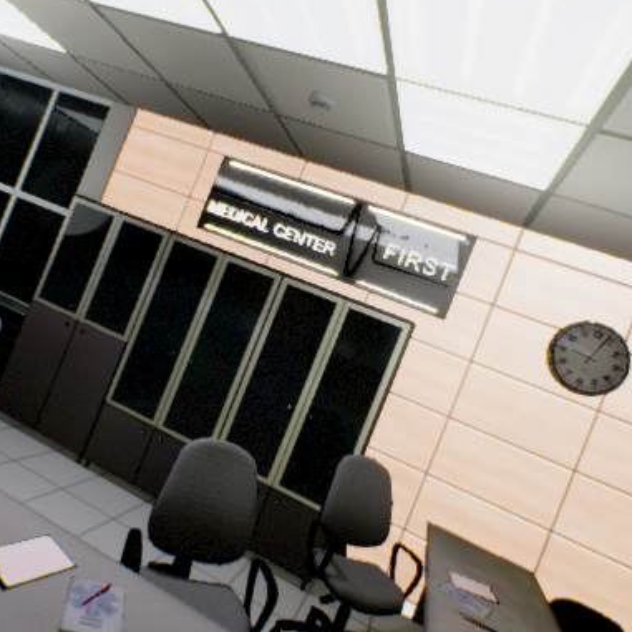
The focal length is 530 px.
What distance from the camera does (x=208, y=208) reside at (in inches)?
196

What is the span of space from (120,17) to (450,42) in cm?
219

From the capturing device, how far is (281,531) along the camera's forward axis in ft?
13.6

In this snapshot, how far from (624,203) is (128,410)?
13.0 feet

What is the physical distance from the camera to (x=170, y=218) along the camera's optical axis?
5189 millimetres

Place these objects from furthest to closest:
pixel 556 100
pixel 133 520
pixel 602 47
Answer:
pixel 133 520
pixel 556 100
pixel 602 47

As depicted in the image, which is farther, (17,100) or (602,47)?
(17,100)

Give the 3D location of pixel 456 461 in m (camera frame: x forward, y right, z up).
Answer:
(4.47, 1.14, -1.19)

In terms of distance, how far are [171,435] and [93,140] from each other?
328 centimetres

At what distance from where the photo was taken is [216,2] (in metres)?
2.64

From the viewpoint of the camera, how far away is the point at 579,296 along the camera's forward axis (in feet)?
14.4

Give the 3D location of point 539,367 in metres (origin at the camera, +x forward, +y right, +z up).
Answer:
(4.40, 1.79, -0.40)

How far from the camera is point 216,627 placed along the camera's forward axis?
6.52 ft

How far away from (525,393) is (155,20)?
3.81 metres

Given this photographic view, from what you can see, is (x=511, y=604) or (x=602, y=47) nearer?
(x=602, y=47)

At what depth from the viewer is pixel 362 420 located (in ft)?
13.5

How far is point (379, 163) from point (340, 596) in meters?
3.04

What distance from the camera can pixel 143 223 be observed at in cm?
463

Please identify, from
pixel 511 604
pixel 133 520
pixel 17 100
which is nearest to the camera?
pixel 511 604

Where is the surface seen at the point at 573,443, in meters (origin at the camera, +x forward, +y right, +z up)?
(4.31, 2.00, -0.99)

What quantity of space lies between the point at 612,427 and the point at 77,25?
5.00m

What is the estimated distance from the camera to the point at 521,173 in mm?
3365

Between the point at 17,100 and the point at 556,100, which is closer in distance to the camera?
the point at 556,100
